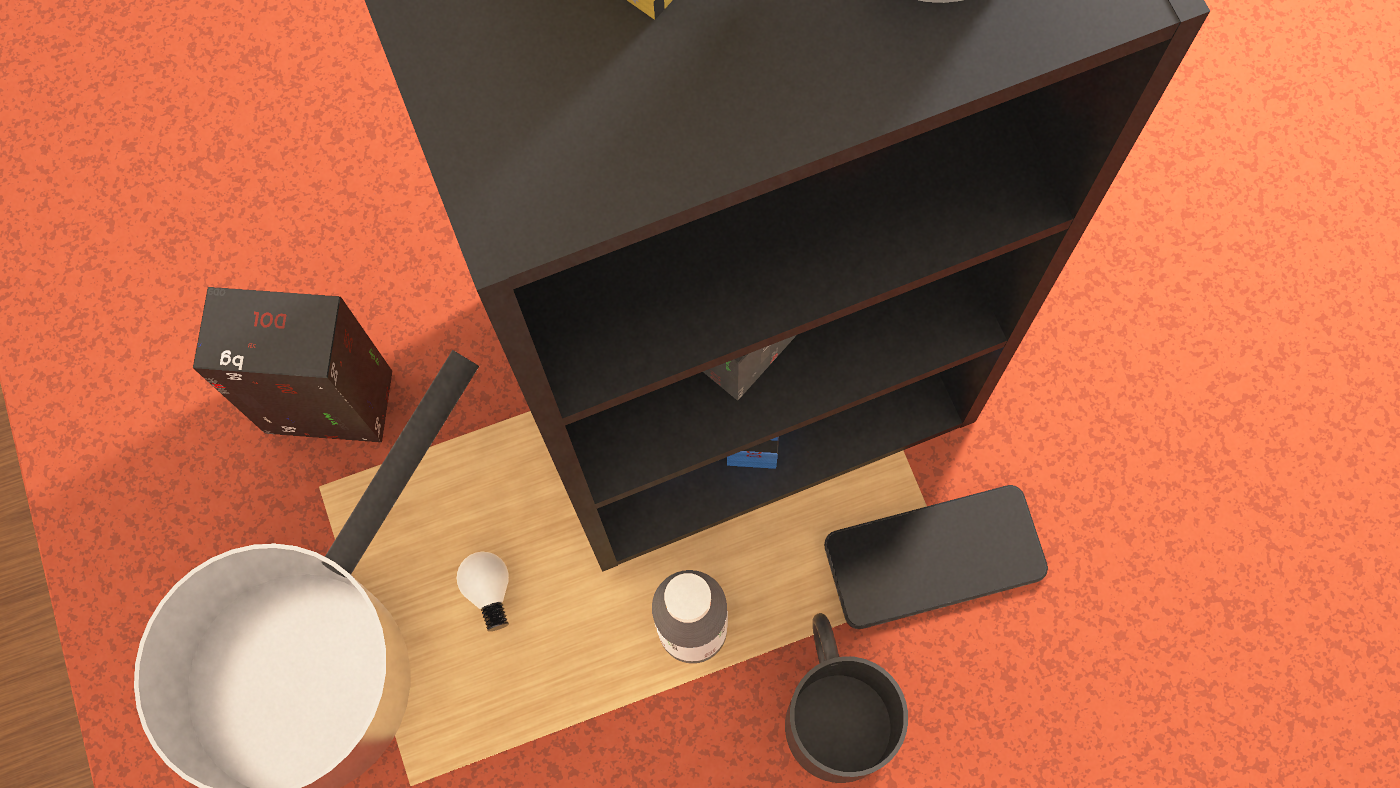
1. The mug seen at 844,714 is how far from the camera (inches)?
approx. 43.7 inches
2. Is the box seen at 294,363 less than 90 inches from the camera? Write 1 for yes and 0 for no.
1
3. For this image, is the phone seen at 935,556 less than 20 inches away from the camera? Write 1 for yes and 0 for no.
0
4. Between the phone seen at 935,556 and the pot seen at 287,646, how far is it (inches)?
approx. 18.9 inches
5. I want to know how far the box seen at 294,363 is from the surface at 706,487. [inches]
approx. 12.4 inches
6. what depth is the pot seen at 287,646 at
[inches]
approx. 44.5 inches
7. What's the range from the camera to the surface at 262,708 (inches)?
approx. 44.0 inches
